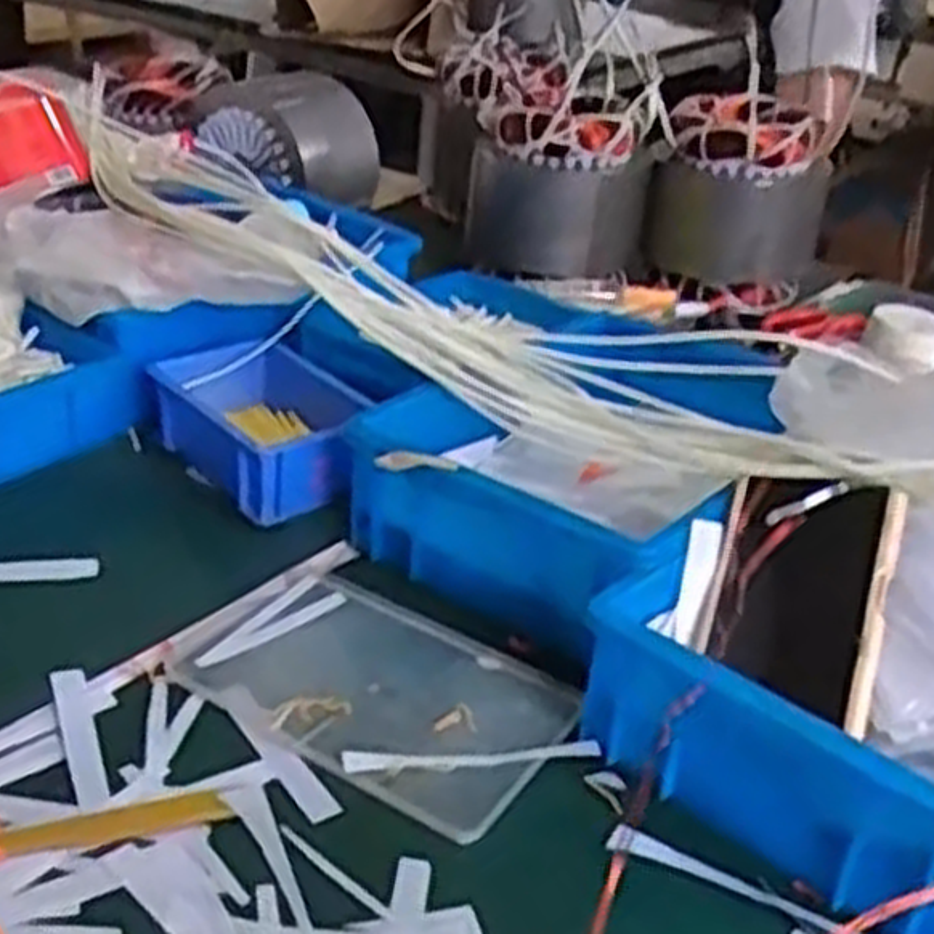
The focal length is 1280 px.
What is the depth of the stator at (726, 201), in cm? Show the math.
Edge pixels: (730, 93), (730, 290)
Real span ≈ 17.4 cm
Span in pixels = 290 - 93 = 197 px
Depth = focal length * real span / span in pixels = 1280 * 17.4 / 197 = 113.1 cm
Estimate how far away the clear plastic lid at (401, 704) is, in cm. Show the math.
Edge pixels: (218, 621), (524, 788)
Real span ≈ 17.4 cm
Span in pixels = sqrt((524 - 218)^2 + (788 - 621)^2) = 349 px
Depth = focal length * real span / span in pixels = 1280 * 17.4 / 349 = 63.8 cm
